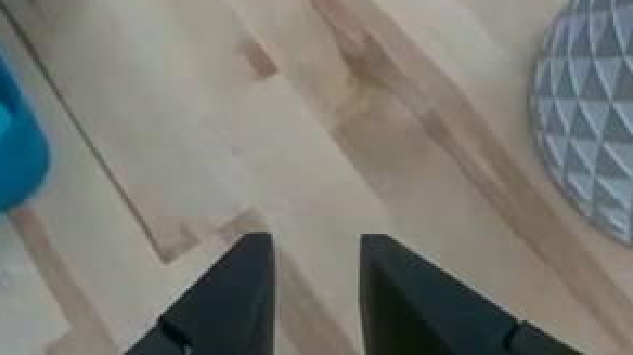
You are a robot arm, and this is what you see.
So how much further back is pixel <222, 91> than pixel <5, 187>, then?
A. 45 millimeters
B. 73 millimeters
A.
What depth does the camera see pixel <150, 304> at?
A. 139 millimeters
B. 278 millimeters
B.
Give me the depth of pixel <499, 104>.
A. 193 millimeters
B. 500 millimeters
C. 311 millimeters
D. 120 millimeters
C.
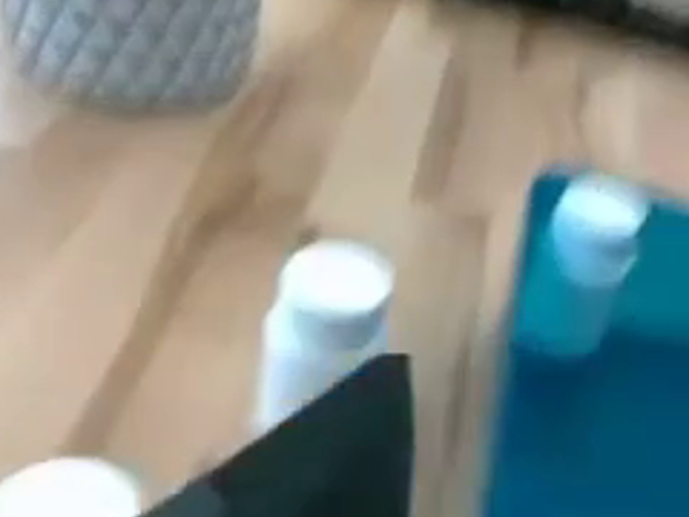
So how much further back is pixel <328, 147> than pixel <55, 432>, then?
A. 338 millimeters
B. 176 millimeters
C. 92 millimeters
B.
What depth does the camera see pixel <64, 107> at?
A. 521 millimeters
B. 246 millimeters
C. 2340 millimeters
D. 1104 millimeters
A.
Give me the depth of pixel <24, 44>.
A. 521 millimeters
B. 1001 millimeters
A.
